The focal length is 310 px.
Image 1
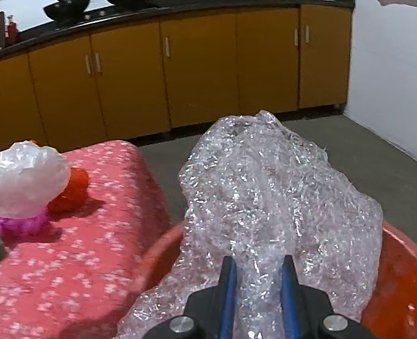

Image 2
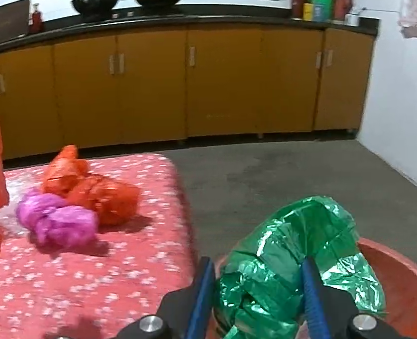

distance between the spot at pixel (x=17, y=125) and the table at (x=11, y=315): 167 centimetres
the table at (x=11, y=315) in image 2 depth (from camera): 25 centimetres
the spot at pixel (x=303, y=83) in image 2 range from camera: 170 centimetres
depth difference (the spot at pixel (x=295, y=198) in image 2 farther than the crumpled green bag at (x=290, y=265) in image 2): 121 centimetres
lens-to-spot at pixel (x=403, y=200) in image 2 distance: 127 centimetres
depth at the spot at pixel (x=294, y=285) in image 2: 11 centimetres
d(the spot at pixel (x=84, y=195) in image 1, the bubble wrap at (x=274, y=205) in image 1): 28 centimetres
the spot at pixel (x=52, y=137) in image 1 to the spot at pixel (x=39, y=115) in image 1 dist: 15 centimetres
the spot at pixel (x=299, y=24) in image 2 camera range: 153 centimetres
